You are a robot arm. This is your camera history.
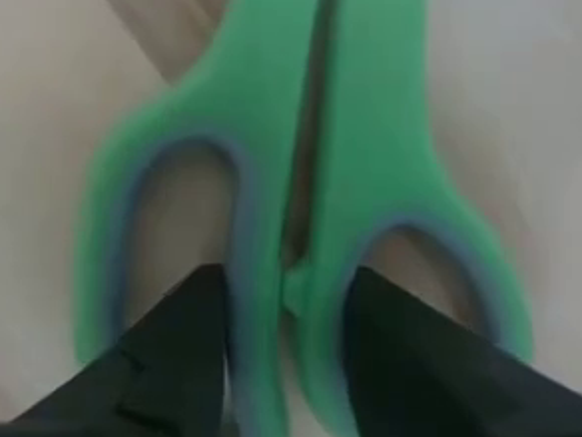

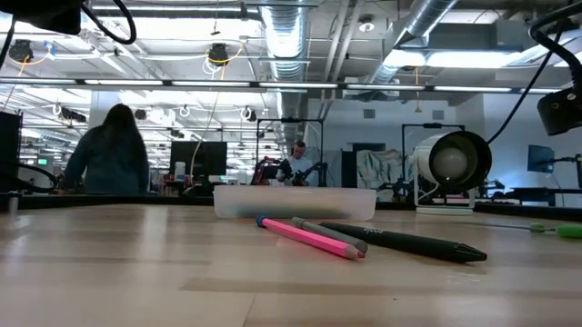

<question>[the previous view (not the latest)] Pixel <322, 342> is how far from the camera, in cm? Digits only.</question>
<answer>10.1</answer>
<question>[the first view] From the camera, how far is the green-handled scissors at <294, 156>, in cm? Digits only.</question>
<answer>9.9</answer>
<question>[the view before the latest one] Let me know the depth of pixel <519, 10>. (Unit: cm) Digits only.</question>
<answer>10.3</answer>
